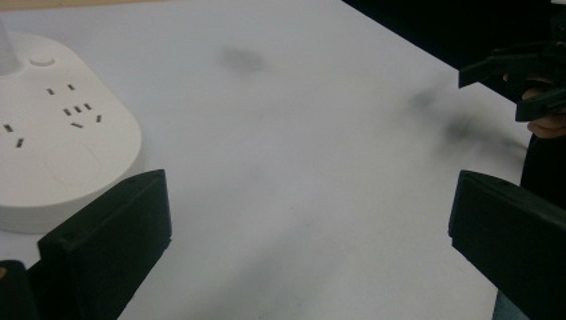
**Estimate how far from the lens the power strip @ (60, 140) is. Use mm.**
It's roughly 177 mm from the lens.

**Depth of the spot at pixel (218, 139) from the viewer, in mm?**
Approximately 260 mm.

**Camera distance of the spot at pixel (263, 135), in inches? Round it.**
Somewhere near 11 in.

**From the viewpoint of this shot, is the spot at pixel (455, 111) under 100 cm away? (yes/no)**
yes

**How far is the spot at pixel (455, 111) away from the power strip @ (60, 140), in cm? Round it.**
Around 48 cm.

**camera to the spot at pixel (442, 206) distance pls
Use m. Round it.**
Roughly 0.29 m from the viewpoint.

